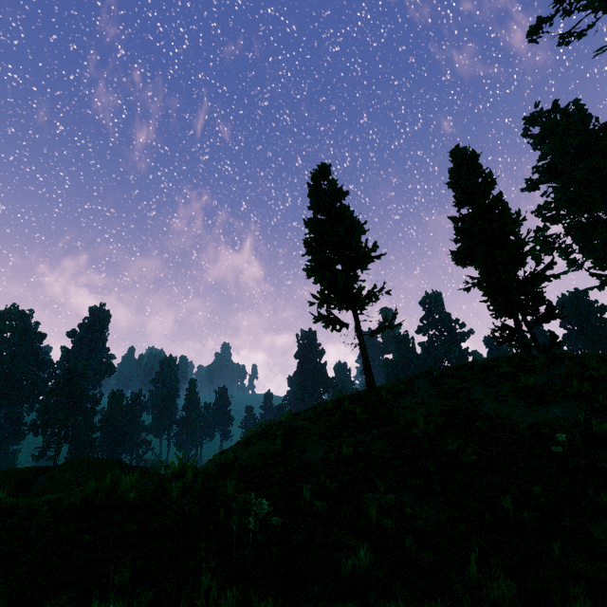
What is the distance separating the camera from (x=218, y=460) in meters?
10.3

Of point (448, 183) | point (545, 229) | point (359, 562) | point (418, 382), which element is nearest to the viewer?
point (359, 562)

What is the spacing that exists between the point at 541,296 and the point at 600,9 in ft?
65.9

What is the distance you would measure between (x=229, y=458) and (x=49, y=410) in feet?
309

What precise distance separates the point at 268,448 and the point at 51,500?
5834mm

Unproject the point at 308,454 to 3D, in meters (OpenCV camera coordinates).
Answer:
(0.16, 4.59, 9.20)

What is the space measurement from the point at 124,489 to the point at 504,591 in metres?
5.53

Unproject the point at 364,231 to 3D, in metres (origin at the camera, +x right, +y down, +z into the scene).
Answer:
(3.88, -4.55, 19.27)

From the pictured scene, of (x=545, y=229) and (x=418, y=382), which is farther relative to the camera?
(x=545, y=229)

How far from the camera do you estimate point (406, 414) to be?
1030 cm

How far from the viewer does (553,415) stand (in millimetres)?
8172

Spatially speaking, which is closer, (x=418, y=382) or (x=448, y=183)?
(x=418, y=382)

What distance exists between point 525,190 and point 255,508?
73.8 meters

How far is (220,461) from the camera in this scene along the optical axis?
10117mm

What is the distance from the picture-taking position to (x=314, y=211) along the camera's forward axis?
21766mm

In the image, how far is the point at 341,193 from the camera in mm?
21203

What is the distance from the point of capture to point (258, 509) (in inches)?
132

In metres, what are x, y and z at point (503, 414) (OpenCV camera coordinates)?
(5.80, 3.24, 8.81)

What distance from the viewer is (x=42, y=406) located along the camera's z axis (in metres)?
76.2

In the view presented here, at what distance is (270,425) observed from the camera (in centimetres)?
1295

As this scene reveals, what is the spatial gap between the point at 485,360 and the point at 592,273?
66145mm

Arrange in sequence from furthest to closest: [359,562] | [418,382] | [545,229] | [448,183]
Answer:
[545,229], [448,183], [418,382], [359,562]
